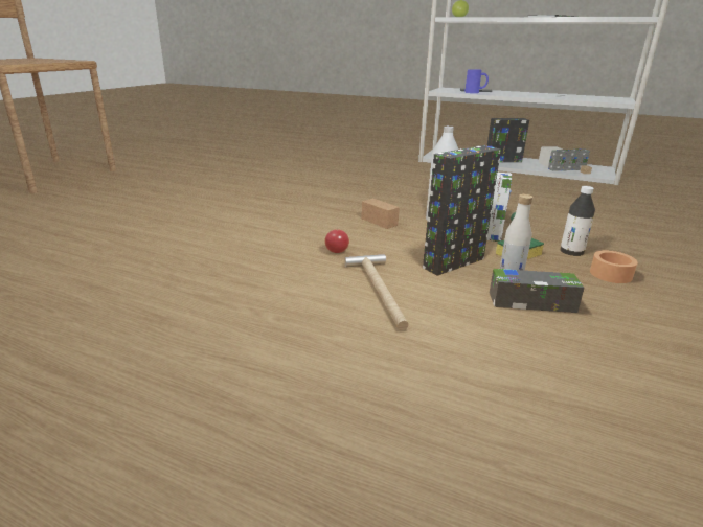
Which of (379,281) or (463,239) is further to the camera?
(463,239)

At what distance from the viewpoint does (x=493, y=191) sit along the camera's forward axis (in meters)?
1.266

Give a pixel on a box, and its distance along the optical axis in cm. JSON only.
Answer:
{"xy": [380, 213], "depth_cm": 155.7}

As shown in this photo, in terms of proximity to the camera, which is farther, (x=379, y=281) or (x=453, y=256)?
(x=453, y=256)

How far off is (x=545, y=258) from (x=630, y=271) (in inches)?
8.42

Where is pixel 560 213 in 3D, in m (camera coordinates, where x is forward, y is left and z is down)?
(1.727, -0.752, -0.179)

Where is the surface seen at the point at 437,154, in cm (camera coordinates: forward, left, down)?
(115.5, -20.9, -26.5)

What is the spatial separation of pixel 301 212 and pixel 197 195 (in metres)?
0.463

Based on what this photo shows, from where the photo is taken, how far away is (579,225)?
1355 mm

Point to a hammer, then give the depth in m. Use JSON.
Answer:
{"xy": [379, 285], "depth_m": 1.150}

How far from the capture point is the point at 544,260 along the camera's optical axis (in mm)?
1359

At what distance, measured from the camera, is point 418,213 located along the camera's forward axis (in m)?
1.694

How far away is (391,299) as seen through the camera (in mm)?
1088

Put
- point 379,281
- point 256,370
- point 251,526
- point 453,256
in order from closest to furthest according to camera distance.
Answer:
point 251,526
point 256,370
point 379,281
point 453,256

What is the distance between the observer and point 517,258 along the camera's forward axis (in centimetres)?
117.4

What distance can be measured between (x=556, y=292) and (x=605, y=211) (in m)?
0.855

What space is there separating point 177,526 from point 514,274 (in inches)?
33.83

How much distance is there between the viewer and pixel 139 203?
1732mm

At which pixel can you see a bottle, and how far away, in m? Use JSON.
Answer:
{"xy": [579, 224], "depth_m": 1.354}

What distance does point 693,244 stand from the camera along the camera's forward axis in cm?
149.6
